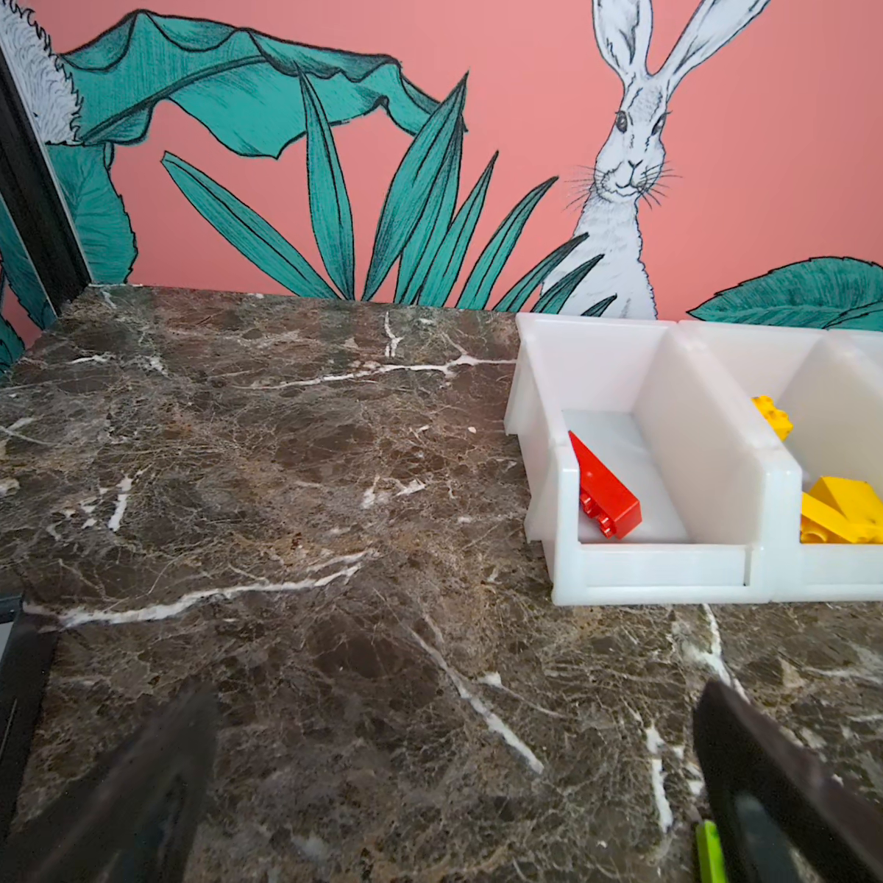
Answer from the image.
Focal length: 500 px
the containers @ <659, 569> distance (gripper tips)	20 centimeters
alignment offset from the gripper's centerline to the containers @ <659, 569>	11 centimeters right; 9 centimeters down
